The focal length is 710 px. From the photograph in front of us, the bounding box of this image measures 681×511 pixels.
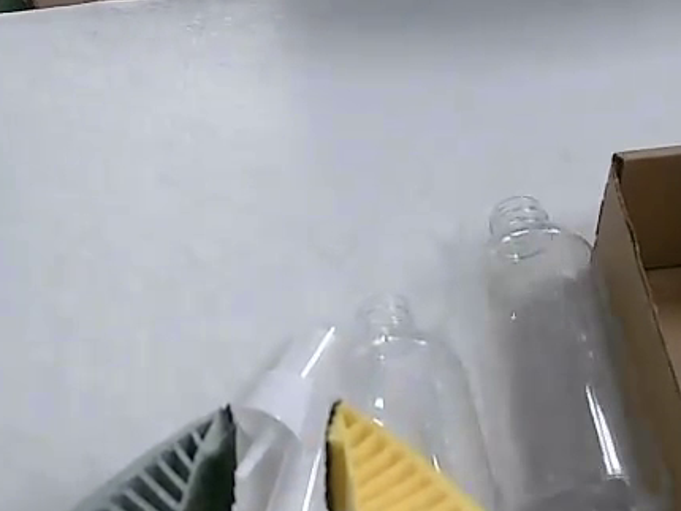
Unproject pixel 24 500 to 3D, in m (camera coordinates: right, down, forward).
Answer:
(-0.100, 0.078, 0.217)

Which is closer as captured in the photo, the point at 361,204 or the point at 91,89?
the point at 361,204

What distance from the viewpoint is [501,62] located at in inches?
14.26

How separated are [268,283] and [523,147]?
0.128 m

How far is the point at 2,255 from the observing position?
0.295 metres

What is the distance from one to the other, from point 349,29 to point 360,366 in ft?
0.721

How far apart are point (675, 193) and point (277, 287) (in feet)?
0.452

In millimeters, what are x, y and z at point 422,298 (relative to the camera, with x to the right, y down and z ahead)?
(30, 16, 264)

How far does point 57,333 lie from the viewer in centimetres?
26.4

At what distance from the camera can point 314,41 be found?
15.33 inches

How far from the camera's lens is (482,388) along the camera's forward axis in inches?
9.27

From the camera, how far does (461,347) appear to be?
0.247 m

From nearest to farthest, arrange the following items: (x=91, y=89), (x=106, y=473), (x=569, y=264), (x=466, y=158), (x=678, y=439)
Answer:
(x=678, y=439), (x=106, y=473), (x=569, y=264), (x=466, y=158), (x=91, y=89)

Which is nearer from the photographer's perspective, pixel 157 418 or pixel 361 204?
pixel 157 418

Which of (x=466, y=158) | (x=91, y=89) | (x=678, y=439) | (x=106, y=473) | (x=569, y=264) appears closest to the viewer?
(x=678, y=439)

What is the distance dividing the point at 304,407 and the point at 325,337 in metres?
0.029

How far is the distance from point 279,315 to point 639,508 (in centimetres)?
13.0

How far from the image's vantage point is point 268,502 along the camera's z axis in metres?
0.212

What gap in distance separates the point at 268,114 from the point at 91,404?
0.558 feet

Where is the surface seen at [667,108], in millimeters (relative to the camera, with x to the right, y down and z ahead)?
(141, -64, 327)

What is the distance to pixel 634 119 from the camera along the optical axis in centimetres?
32.4

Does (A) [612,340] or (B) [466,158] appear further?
(B) [466,158]

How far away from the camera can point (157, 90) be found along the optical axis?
0.371 metres
